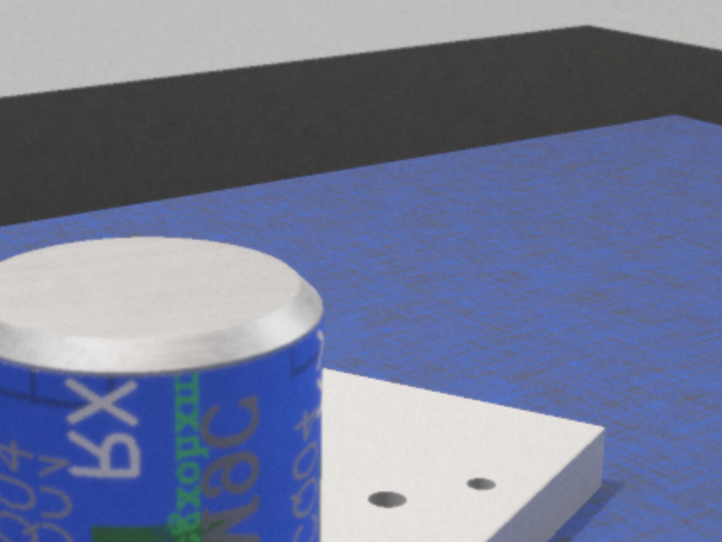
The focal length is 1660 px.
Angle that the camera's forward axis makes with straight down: 73 deg
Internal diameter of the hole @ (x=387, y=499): 1.1cm
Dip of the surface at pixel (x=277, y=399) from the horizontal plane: 90 deg
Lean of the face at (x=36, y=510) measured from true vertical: 0 deg
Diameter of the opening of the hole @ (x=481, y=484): 0.8cm
